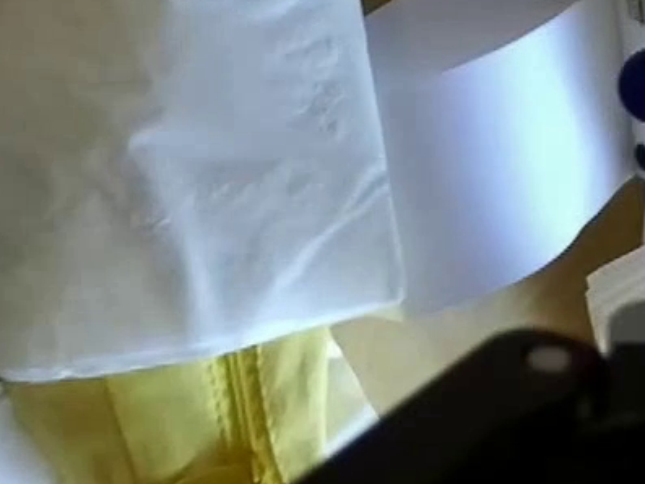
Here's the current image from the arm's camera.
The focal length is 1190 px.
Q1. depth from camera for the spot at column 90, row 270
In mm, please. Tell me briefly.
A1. 339 mm, roughly.

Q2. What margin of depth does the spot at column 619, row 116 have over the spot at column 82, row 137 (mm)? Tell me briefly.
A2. The spot at column 619, row 116 is 80 mm farther back.

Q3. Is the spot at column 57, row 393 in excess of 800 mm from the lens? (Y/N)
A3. N.

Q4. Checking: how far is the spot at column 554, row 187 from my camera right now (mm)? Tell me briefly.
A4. Close to 393 mm.

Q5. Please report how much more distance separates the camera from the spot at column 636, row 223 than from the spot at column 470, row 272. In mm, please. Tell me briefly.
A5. Something like 62 mm.

